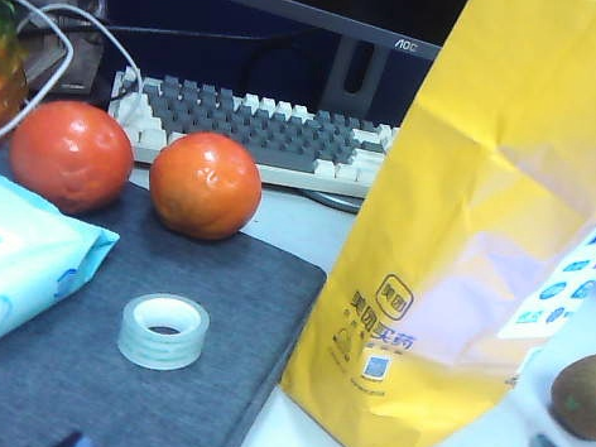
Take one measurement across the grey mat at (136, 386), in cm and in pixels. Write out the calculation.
Actual span ≈ 13.4 cm
Opposite edges: (18, 328), (241, 439)
Apparent span = √((241 - 18)² + (439 - 328)²) = 249 px
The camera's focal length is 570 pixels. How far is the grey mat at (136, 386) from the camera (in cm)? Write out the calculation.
Depth = focal length · actual span / apparent span = 570 · 13.4 / 249 = 30.7 cm
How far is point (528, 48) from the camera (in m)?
0.235
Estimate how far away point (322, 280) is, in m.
0.440
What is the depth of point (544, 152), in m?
0.237
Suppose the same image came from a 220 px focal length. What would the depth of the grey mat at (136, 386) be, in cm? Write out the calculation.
Depth = focal length · actual span / apparent span = 220 · 13.4 / 249 = 11.8 cm
